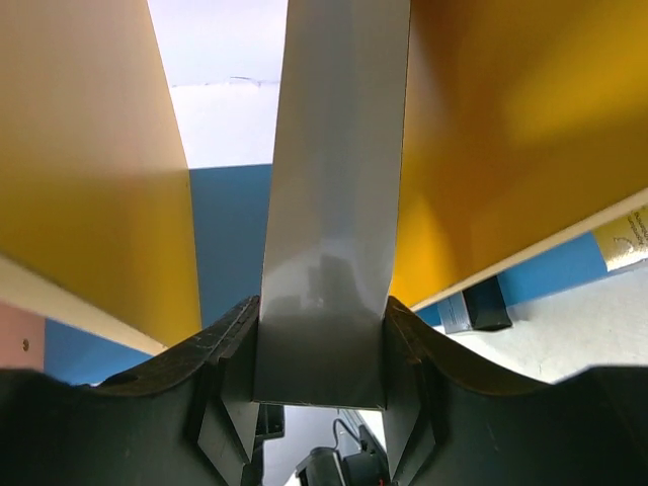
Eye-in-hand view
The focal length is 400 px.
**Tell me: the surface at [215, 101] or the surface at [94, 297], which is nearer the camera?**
It's the surface at [94, 297].

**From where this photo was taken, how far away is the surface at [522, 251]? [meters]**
Its depth is about 0.12 meters.

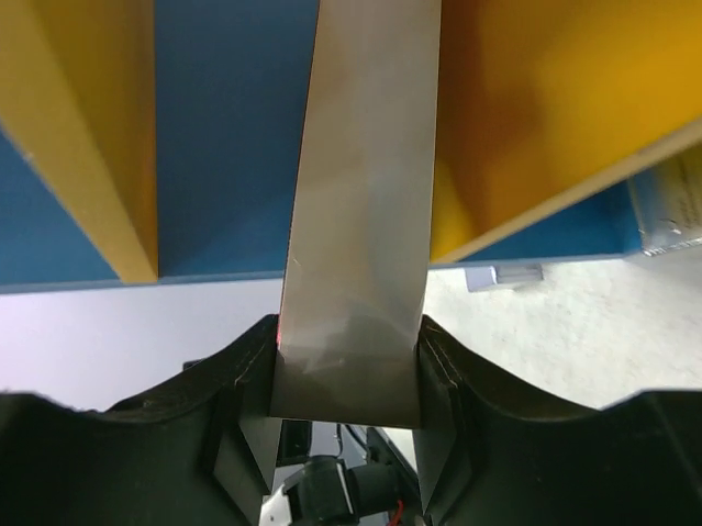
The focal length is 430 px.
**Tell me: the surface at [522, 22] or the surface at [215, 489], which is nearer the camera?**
It's the surface at [215, 489].

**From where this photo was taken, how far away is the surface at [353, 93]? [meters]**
Its depth is about 0.13 meters.

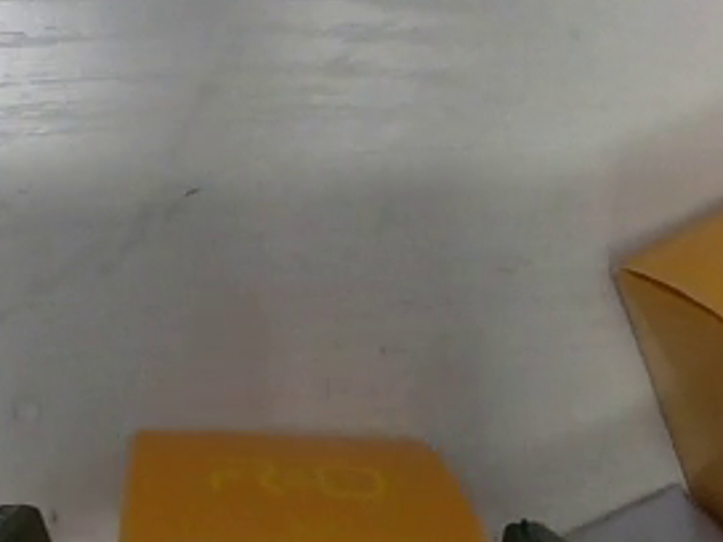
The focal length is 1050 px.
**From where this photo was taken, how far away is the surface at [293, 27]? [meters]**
Its depth is about 0.15 meters.

